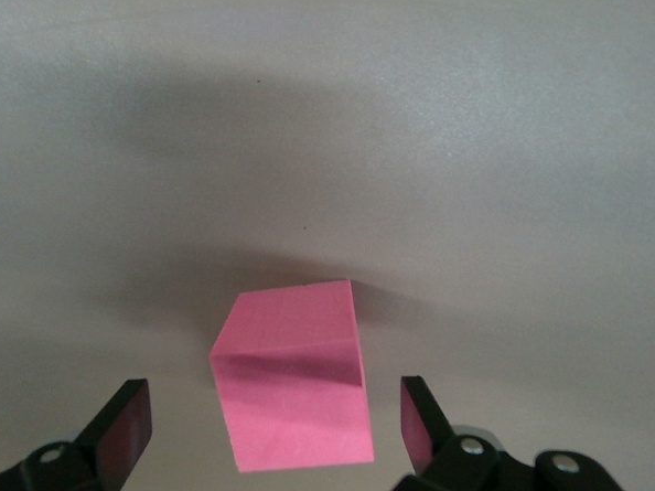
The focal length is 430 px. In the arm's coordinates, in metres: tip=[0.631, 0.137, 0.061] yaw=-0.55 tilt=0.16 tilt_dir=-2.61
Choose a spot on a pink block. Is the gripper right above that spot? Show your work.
Pink block: at (286, 352)
Going straight down, the gripper lands at: (276, 383)
Error right in the picture ≈ 0.003 m
Error up in the picture ≈ 0.014 m
Picture right, in the arm's axes = (cos(yaw), sin(yaw)) = (cos(-0.55), sin(-0.55)) = (0.853, -0.523)
Picture up, in the arm's axes = (-sin(yaw), cos(yaw)) = (0.523, 0.853)
Move = error right × picture right + error up × picture up = 0.003 × (0.853, -0.523) + 0.014 × (0.523, 0.853) = (0.010, 0.010) m
Goal = tip + move = (0.631, 0.137) + (0.010, 0.010) = (0.641, 0.147) m
Length of the move = √(0.010² + 0.010²) = 0.014 m
Lined up (within 0.02 m)? 0.014 < 0.02, so yes
